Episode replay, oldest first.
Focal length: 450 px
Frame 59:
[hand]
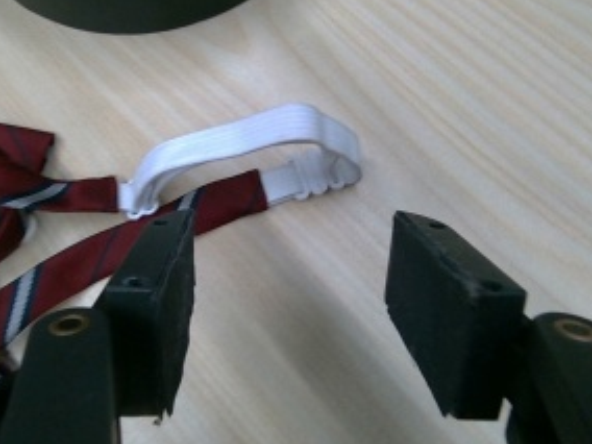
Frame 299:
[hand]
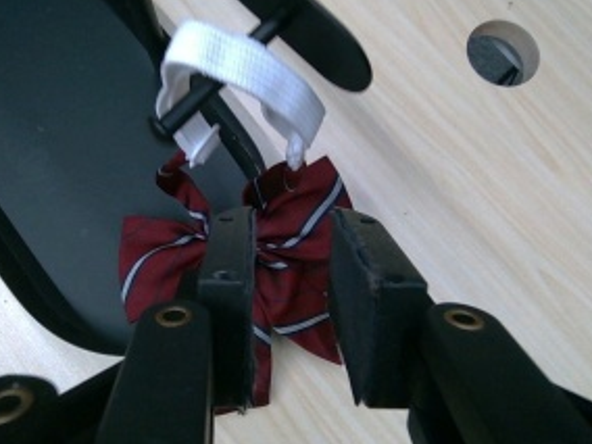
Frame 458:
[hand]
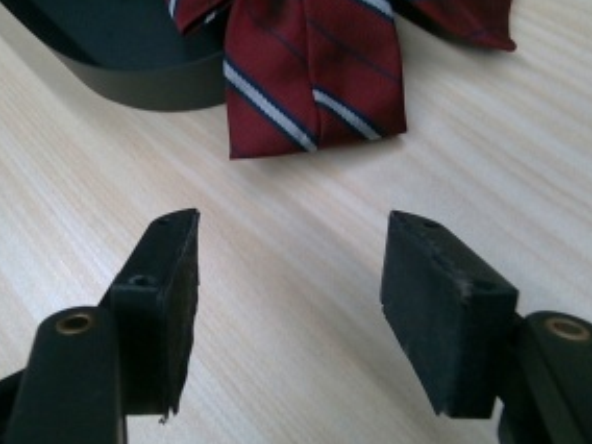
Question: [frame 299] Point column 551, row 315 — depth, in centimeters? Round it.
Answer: Point column 551, row 315 sits about 29 cm away.

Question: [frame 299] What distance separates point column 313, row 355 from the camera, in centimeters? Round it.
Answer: It's about 27 cm away.

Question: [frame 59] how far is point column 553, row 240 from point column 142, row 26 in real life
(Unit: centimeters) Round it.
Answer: Around 16 cm.

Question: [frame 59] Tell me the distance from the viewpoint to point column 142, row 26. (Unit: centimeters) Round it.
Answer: Point column 142, row 26 sits about 16 cm away.

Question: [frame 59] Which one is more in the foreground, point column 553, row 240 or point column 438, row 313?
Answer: It looks like point column 438, row 313 is nearer.

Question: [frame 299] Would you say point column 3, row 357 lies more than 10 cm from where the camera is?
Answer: yes

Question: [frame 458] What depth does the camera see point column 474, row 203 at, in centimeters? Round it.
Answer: It's about 16 cm away.

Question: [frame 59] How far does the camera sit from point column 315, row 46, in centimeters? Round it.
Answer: It's roughly 17 cm from the lens.

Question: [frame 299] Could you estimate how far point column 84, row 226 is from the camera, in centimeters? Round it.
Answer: I'd say 26 cm.

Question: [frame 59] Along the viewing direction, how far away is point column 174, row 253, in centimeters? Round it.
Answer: Maybe 8 cm.

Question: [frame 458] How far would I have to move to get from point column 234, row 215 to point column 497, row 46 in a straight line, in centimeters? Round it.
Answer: About 11 cm apart.

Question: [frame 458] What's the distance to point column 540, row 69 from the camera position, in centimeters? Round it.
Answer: It's 17 cm away.

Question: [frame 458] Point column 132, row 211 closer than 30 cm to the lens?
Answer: yes

